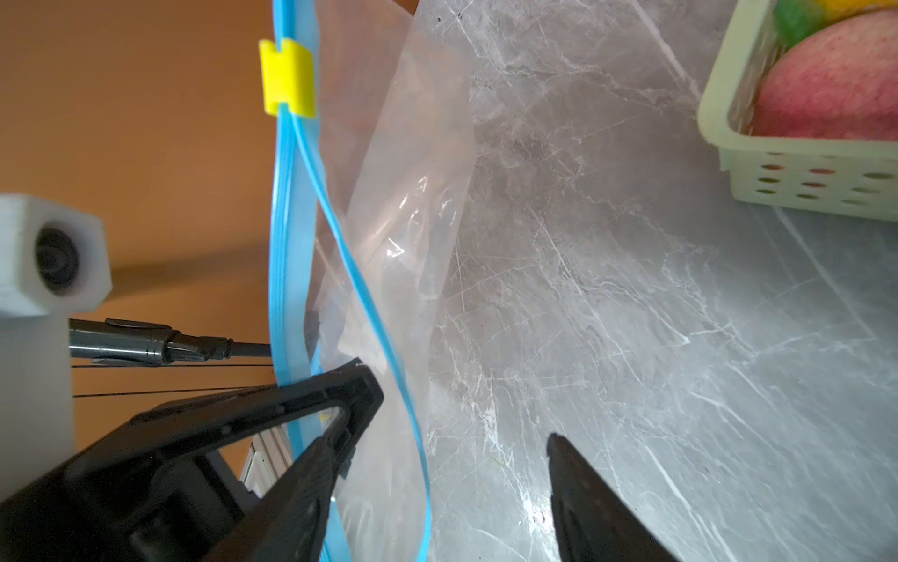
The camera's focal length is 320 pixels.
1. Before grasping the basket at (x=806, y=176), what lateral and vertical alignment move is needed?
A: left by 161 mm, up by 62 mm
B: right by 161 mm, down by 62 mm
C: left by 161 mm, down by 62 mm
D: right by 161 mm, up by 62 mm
D
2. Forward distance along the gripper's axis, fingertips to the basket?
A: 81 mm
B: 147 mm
A
